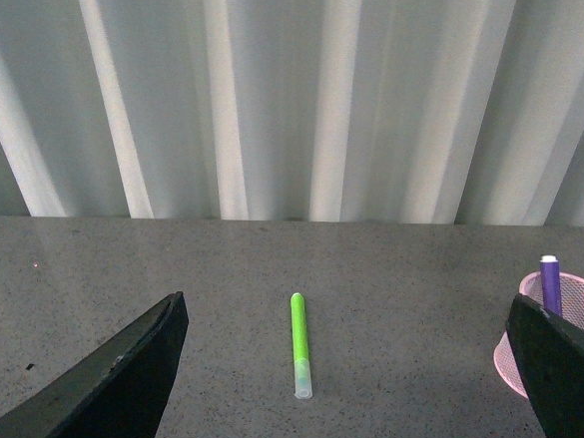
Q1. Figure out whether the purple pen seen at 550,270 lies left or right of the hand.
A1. Right.

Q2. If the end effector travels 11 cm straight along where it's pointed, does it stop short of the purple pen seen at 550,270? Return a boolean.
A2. True

